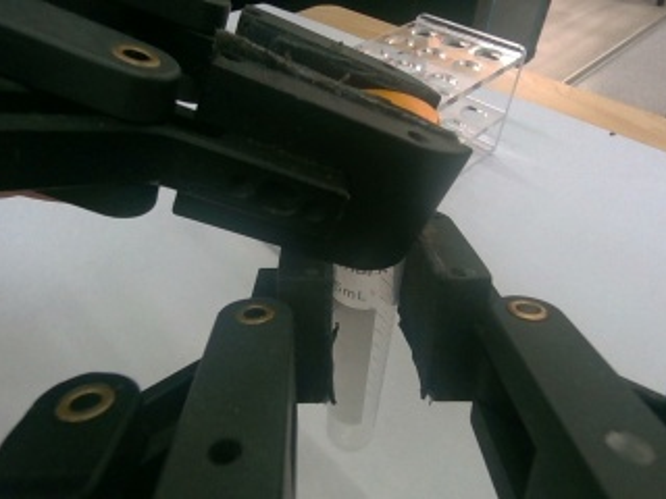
Q: So how far away from us is pixel column 288, row 400 in this picture? A rough figure will do.
A: roughly 6 cm
Q: how far between pixel column 23, row 290 and pixel column 177, row 28
A rough figure will do.
A: roughly 20 cm
Q: Find the distance between pixel column 546, row 346 and the camera. A rough figure will do.
A: roughly 7 cm
Q: Depth of pixel column 600, row 32 from the viewer? A rough figure will do.
A: roughly 232 cm
Q: Please compare pixel column 23, row 290 and pixel column 548, row 412 and say which is nearer to the camera.
A: pixel column 548, row 412
Q: What distance is pixel column 177, row 28 from the camera at? A rough figure will do.
A: roughly 8 cm
Q: Tell me how far into the scene pixel column 646, row 319 sits, measured from the camera. A rough figure will do.
A: roughly 22 cm
